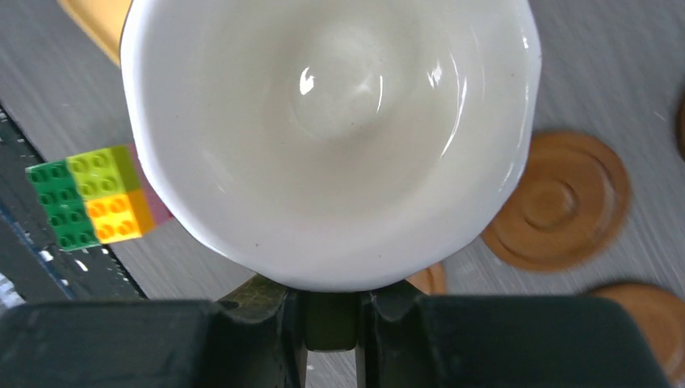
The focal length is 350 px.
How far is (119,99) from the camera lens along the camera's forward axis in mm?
277

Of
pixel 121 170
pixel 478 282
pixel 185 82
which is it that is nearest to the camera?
pixel 185 82

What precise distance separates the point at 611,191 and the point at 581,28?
0.118 meters

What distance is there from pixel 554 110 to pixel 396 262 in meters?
0.236

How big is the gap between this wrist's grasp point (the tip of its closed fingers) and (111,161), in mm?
173

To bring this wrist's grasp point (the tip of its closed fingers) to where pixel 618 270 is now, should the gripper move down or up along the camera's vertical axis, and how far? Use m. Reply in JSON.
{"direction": "down", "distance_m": 0.040}

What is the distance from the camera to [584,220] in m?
0.262

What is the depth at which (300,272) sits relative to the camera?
0.083 meters

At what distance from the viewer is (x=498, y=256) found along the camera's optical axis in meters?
0.273

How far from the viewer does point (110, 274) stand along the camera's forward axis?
31.9 centimetres

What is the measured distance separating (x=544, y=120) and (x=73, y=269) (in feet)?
1.379

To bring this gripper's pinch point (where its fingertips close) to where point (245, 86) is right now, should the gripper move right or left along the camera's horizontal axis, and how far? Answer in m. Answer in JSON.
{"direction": "left", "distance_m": 0.021}

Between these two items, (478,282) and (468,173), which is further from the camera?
(478,282)

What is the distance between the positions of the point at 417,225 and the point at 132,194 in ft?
0.748

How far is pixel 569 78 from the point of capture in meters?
0.246

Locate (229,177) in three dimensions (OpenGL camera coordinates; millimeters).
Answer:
(-26, 5, -84)

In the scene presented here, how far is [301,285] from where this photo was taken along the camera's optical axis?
8.5 centimetres

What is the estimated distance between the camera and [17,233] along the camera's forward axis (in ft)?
1.031

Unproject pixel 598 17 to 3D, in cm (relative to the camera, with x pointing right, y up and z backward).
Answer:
(17.7, 12.3, -23.5)

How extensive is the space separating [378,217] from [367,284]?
1.6 centimetres

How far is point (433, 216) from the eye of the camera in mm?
80

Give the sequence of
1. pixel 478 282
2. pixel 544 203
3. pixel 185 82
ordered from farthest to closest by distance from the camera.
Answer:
1. pixel 478 282
2. pixel 544 203
3. pixel 185 82

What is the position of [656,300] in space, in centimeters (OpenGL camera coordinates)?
(25.0, -8.0, -27.2)

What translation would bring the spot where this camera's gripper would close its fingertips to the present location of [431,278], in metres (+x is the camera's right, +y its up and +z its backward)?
(0.078, -0.047, -0.132)

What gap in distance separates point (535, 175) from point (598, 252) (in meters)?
0.081

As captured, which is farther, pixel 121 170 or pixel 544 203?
pixel 544 203

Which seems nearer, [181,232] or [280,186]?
[280,186]
